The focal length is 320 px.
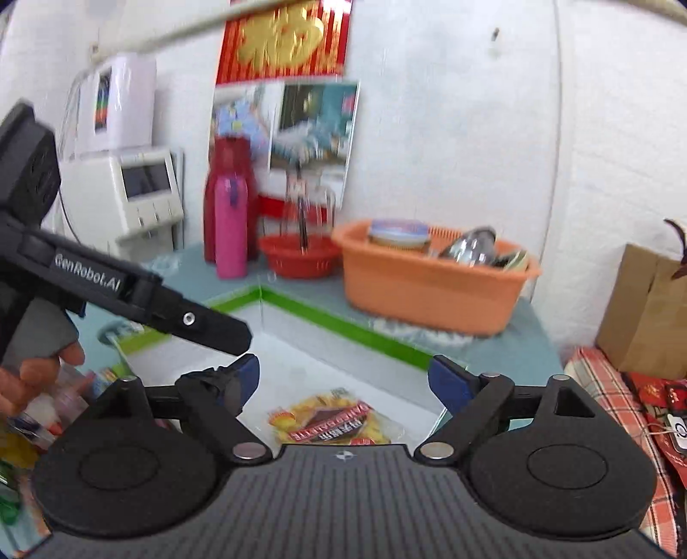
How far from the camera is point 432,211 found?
0.645 meters

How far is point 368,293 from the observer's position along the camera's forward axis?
1.582 ft

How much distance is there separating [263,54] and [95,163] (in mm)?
524

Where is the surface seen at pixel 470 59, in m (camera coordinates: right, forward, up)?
(0.256, 0.508, 0.453)

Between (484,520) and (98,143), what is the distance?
39.65 inches

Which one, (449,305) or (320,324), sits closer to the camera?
(320,324)

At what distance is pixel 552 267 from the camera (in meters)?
0.585

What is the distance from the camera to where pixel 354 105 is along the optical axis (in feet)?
1.966

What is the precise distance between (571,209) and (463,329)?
38.2 cm

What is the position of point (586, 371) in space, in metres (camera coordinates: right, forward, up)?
(0.479, 0.486, -0.181)

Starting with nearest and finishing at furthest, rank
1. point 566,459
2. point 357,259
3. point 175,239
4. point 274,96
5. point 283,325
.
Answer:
1. point 566,459
2. point 283,325
3. point 357,259
4. point 274,96
5. point 175,239

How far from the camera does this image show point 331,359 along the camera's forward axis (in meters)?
0.362

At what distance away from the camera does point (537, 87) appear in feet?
1.576

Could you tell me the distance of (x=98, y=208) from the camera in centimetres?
65.7

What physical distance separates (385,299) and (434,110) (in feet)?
1.335

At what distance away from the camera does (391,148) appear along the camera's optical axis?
0.629m

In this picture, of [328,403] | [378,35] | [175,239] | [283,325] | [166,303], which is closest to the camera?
[166,303]

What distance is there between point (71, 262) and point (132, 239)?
2.534 feet

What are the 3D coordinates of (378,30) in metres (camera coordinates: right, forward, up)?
(0.070, 0.542, 0.544)

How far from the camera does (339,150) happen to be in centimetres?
64.0

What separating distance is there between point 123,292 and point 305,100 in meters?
0.660

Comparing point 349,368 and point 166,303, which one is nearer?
point 166,303

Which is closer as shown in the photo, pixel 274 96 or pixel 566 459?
pixel 566 459
